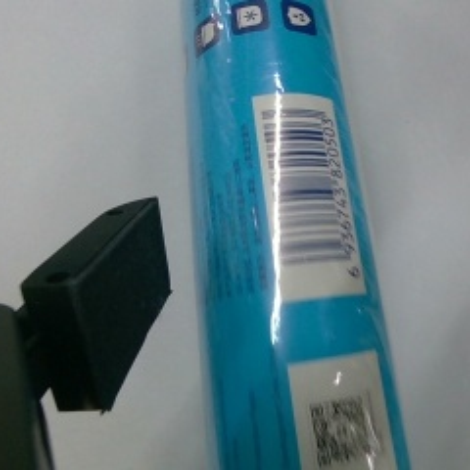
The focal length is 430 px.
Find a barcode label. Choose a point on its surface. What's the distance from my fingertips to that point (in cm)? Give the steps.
Where the fingertips would meet: pixel (316, 216), depth ~ 10.8 cm
Barcode label: pixel (316, 249), depth ~ 11.4 cm
Forward = object depth - fingertip depth = 11.4 - 10.8 = 0.6 cm
Right of the fingertips ~ 0.0 cm
Down from the fingertips ~ 0.8 cm
Distance = sqrt(forward**2 + right**2 + down**2) = sqrt(0.6**2 + 0.0**2 + 0.8**2) = 1.0 cm
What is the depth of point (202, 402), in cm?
15.5
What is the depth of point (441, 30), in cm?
20.0
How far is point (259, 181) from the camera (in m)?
0.119
